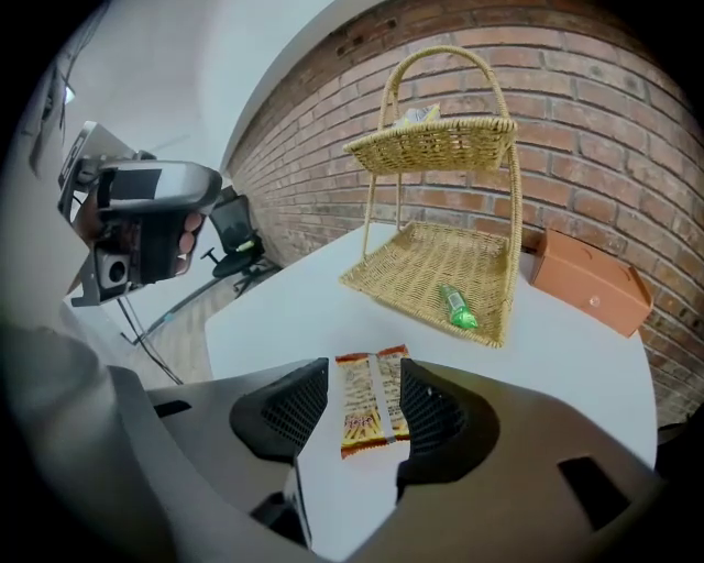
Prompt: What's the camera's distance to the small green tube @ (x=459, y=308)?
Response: 15.7 centimeters.

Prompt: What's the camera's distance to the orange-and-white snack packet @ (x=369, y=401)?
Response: 12.6 centimeters.

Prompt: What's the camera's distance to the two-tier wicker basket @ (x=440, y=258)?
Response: 30.2 centimeters.

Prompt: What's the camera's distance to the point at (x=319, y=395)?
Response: 8.8 centimeters.

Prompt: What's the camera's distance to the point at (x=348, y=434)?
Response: 11.3 centimeters.

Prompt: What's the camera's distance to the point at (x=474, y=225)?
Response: 37.3 centimeters.

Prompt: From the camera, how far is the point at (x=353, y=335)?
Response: 22.6 centimeters.

